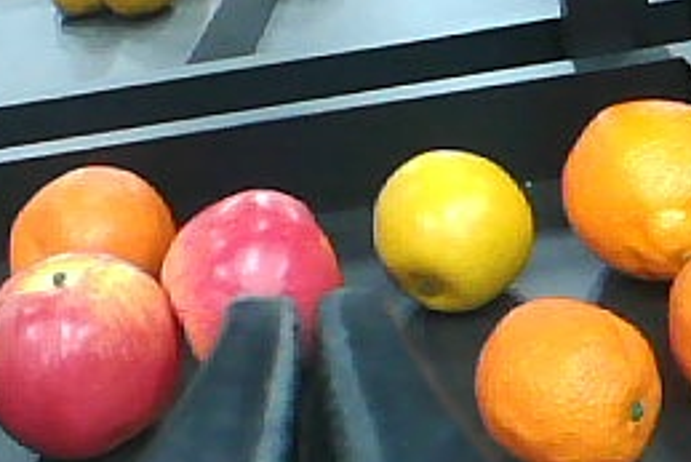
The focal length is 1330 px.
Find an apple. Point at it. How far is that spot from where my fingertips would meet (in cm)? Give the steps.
Where the fingertips would meet: at (319, 399), depth ≈ 12.0 cm
Apple: at (78, 351), depth ≈ 59.1 cm
Ahead = object depth - fingertip depth = 59.1 - 12.0 = 47.1 cm
Right of the fingertips ≈ -10.6 cm
Down from the fingertips ≈ 9.6 cm
Straight-line distance = √(ahead² + right² + down²) = √(47.1² + (-10.6)² + 9.6²) = 49.2 cm
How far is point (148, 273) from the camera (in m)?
0.72
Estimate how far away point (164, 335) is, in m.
0.62
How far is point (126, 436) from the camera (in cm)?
60.8
